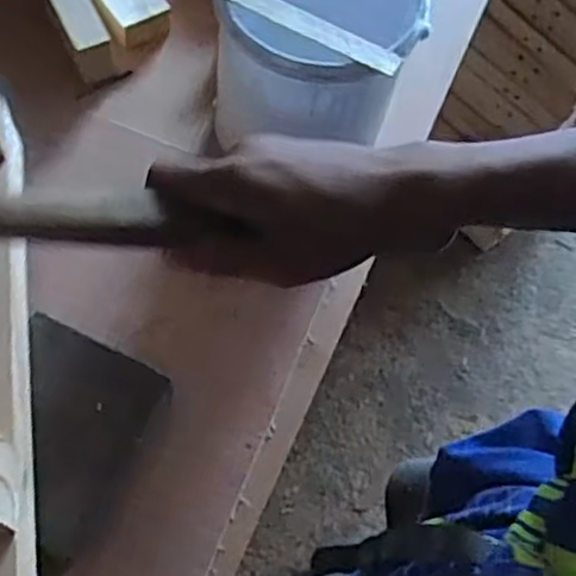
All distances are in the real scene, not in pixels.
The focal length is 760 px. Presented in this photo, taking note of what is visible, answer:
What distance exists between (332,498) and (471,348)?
16.92 inches

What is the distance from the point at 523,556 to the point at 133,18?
66.0 centimetres

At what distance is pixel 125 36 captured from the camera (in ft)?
2.659

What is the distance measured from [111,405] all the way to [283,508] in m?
0.879

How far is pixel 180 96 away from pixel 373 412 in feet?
2.966

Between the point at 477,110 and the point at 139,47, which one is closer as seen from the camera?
the point at 139,47

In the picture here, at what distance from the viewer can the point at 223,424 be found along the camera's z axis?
66.3 centimetres

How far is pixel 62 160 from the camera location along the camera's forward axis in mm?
758

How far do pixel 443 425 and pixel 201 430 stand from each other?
3.185 feet

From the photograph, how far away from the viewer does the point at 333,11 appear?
29.47 inches

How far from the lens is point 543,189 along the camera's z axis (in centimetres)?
39.3

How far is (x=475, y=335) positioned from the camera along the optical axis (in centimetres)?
162.7

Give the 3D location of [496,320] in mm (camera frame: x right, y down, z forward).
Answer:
(441, 68, 1644)

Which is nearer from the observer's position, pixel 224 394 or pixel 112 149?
pixel 224 394

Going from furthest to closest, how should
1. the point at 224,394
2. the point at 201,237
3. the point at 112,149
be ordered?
1. the point at 112,149
2. the point at 224,394
3. the point at 201,237

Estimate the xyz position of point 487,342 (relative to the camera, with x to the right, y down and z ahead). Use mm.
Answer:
(415, 112, 1626)

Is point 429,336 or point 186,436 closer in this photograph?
point 186,436

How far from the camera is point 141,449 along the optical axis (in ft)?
2.089

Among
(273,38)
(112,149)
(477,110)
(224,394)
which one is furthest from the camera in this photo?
(477,110)

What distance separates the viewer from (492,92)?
1.348 metres

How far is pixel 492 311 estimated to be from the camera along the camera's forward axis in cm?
164.5

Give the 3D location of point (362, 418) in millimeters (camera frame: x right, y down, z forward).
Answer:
(145, 255, 1527)

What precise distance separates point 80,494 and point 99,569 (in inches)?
2.29
